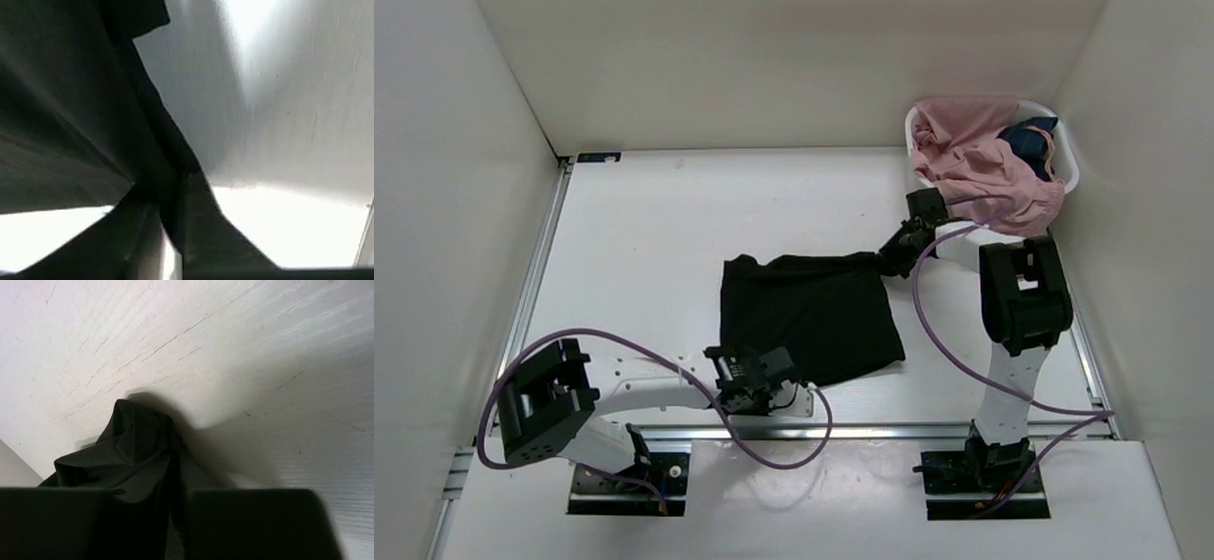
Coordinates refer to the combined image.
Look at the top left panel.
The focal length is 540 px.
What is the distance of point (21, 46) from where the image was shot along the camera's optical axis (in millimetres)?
116

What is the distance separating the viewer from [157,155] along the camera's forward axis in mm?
137

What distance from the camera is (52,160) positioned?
0.478 ft

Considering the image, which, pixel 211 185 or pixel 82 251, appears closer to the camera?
pixel 82 251

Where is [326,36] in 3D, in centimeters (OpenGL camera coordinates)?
(2.7, 2.0, -10.5)

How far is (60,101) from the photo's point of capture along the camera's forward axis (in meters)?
0.13

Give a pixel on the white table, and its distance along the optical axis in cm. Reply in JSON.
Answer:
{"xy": [316, 62], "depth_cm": 11.1}

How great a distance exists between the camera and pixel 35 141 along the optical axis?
13.8 cm

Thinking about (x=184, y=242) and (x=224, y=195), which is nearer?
(x=184, y=242)

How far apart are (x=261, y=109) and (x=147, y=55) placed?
0.095 ft

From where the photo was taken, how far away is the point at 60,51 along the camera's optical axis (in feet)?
0.38

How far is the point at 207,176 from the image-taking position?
0.15 m

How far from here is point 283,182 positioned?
14.2 cm

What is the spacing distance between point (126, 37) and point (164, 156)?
0.116ft

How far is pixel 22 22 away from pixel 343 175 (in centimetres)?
8.3

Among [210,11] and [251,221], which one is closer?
[210,11]

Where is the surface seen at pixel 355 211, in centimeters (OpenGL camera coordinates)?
(4.4, -1.9, -14.3)

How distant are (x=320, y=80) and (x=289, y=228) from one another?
0.189 feet
